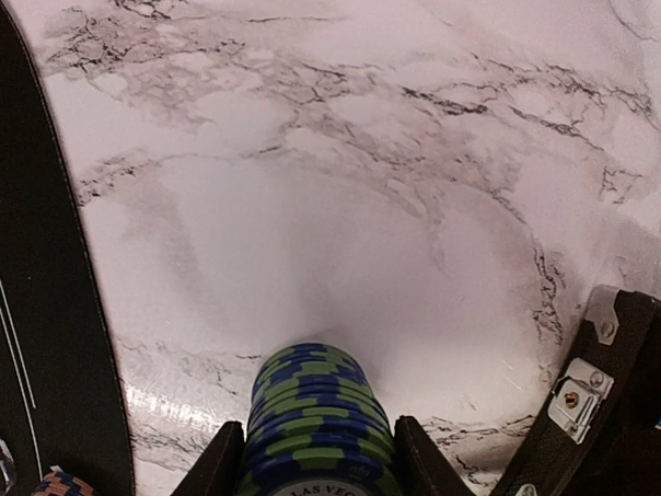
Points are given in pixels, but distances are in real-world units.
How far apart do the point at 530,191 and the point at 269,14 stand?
0.108m

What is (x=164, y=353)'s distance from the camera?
11.9 centimetres

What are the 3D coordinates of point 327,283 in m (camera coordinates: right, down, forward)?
(-0.001, 0.011, 0.120)

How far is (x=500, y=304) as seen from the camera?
126mm

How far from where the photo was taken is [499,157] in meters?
0.119

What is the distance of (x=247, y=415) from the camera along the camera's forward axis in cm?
12.4

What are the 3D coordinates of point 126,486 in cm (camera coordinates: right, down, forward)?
(-8.7, 10.3, 12.3)

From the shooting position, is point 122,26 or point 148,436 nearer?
point 122,26

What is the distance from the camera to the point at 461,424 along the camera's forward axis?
0.432 ft

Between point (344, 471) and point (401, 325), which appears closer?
point (344, 471)

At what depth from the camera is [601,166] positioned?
0.123 m

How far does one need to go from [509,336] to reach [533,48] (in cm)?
10.9

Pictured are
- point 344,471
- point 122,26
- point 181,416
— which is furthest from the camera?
point 181,416

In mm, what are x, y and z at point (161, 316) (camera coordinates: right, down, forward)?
(-57, 23, 117)

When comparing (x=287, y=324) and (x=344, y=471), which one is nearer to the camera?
(x=344, y=471)

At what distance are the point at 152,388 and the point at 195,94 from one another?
4.05 inches

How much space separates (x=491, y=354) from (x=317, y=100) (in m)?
0.108

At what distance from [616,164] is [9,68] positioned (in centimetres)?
24.7

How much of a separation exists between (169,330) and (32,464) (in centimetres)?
11.4

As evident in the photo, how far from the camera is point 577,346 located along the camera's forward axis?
12.7 centimetres

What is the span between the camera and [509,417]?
0.438 ft

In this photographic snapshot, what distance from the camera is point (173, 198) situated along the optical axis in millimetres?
112

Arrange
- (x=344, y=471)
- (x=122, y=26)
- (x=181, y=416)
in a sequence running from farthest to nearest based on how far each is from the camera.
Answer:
(x=181, y=416)
(x=122, y=26)
(x=344, y=471)
